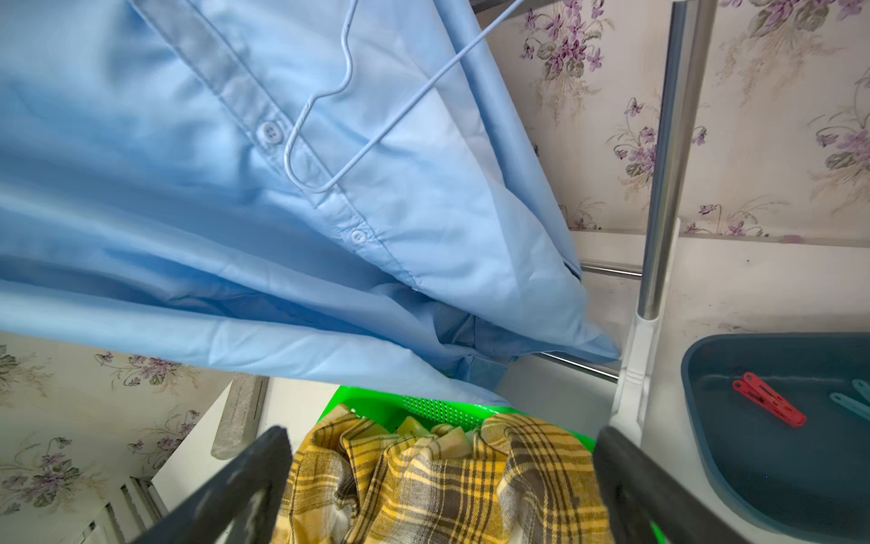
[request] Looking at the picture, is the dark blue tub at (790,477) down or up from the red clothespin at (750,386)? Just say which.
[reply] Down
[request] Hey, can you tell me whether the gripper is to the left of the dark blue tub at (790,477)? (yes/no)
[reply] Yes
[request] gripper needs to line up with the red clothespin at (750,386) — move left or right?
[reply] Right
